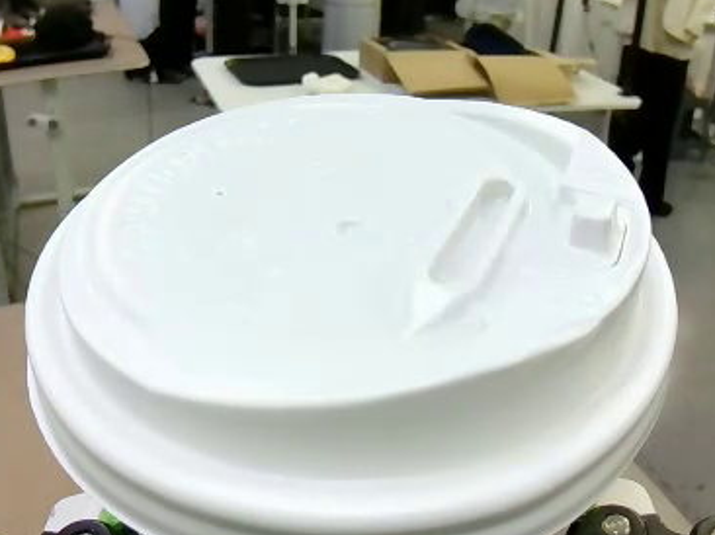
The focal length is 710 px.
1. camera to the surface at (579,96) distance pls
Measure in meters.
About 1.862 meters
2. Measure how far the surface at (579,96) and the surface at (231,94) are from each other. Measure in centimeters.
About 93.7 centimeters
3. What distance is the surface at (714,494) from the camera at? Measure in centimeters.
About 172.3 centimeters
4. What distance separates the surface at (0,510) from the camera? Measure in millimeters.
About 599 millimeters
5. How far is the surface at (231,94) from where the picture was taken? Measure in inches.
About 66.0 inches
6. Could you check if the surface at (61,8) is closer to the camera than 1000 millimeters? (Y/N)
N
